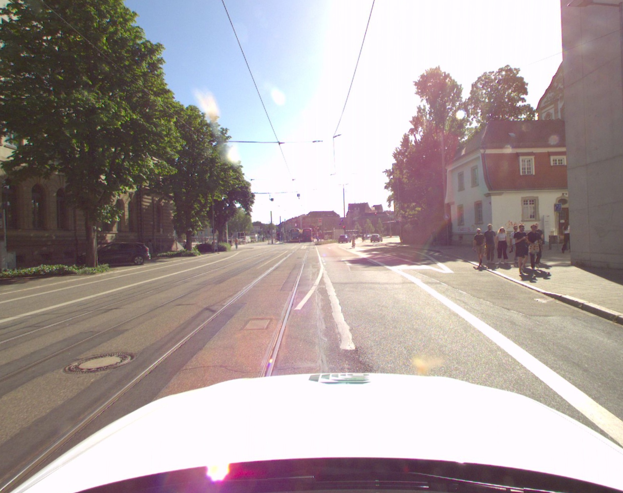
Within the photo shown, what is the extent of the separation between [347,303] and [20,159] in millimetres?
19192

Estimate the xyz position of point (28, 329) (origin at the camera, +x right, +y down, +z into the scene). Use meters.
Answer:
(-5.20, 1.50, 7.28)

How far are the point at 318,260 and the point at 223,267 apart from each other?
224 inches

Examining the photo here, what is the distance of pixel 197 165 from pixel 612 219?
2948 cm

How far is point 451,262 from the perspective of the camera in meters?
18.6

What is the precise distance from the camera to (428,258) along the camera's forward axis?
2209 centimetres

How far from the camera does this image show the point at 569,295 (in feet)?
27.2

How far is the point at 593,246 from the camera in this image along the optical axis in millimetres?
13131

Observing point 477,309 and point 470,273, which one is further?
point 470,273

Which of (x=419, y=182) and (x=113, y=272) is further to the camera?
(x=419, y=182)

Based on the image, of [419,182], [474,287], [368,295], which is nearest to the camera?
[368,295]

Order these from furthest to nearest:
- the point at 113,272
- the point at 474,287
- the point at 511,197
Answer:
the point at 511,197 → the point at 113,272 → the point at 474,287

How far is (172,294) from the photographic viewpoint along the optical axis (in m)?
11.0

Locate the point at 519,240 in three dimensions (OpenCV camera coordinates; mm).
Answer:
(8053, -243, 13761)

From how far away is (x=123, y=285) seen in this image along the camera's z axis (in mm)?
14172

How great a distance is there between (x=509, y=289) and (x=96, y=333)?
32.2 feet

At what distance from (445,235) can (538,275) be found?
25.9 metres

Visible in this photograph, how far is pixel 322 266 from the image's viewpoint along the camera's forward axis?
17772mm

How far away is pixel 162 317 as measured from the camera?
7625mm

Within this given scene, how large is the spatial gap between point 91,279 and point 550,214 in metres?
30.9

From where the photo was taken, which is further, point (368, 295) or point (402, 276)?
point (402, 276)

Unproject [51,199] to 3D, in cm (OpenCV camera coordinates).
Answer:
(-1752, -319, 2618)

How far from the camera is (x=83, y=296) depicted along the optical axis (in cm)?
1171
